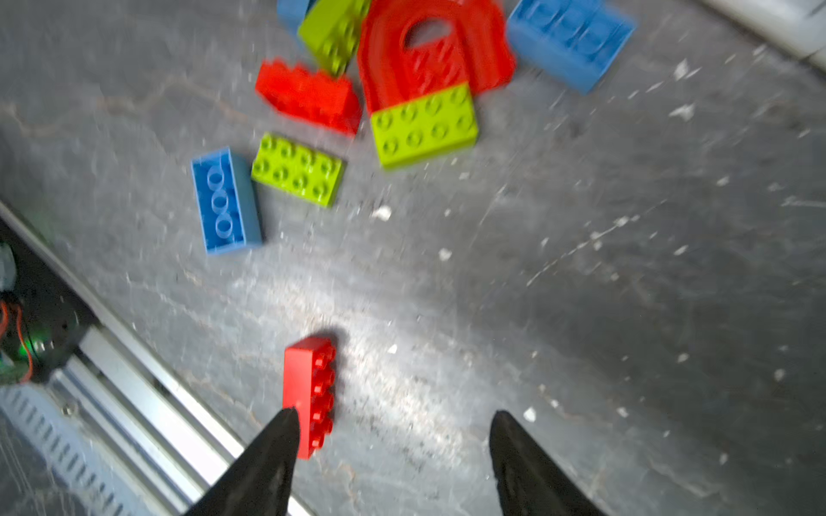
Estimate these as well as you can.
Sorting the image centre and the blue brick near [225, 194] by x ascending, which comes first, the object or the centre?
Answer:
The object.
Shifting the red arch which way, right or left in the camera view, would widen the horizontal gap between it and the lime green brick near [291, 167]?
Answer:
Right.
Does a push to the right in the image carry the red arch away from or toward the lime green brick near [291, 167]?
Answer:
Away from.
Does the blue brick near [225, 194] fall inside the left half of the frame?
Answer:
Yes.
